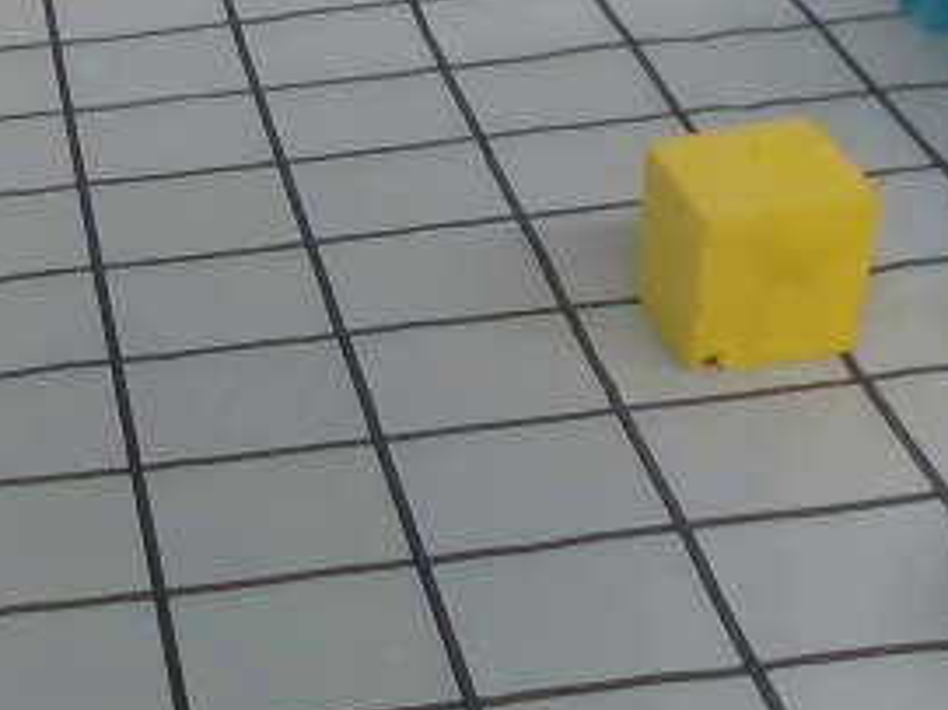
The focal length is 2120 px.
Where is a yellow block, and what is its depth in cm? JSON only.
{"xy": [760, 222], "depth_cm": 44.4}
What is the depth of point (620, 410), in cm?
46.0
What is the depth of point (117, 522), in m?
0.441
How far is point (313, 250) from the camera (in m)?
0.525
